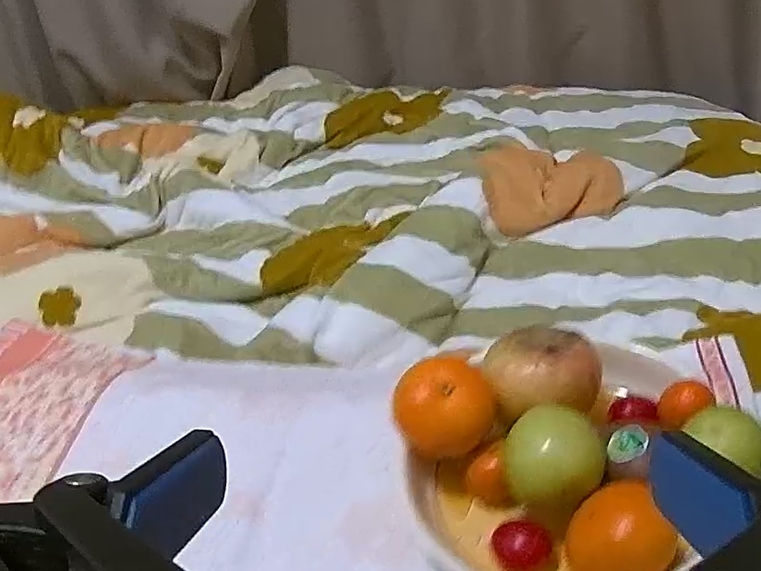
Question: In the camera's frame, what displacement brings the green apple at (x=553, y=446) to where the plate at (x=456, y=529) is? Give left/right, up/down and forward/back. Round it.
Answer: Left 5 cm, down 6 cm and forward 3 cm

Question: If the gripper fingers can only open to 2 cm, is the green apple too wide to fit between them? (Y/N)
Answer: Y

